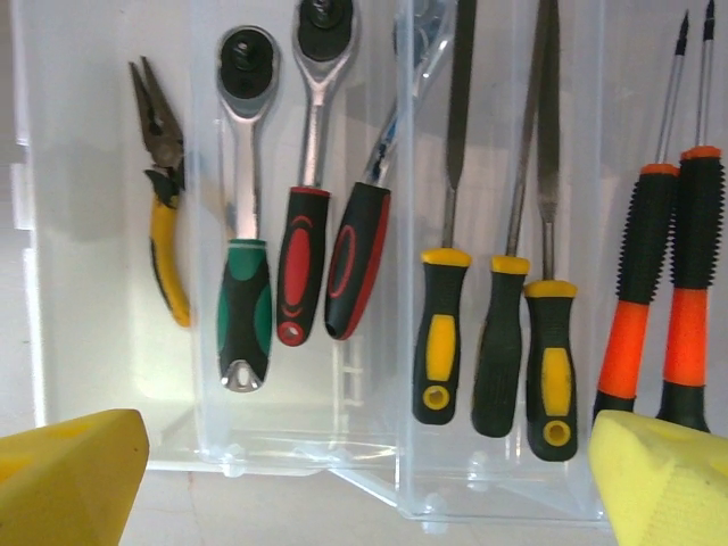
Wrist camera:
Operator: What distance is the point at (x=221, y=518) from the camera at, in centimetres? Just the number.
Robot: 29.7
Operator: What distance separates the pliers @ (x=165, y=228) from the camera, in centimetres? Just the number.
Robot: 27.3
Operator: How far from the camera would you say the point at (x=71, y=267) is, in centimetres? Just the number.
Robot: 25.0
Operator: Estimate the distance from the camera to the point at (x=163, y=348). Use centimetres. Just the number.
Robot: 28.7
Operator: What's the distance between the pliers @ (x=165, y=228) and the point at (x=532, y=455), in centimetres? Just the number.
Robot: 23.3
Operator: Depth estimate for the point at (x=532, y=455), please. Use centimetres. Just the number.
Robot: 16.4
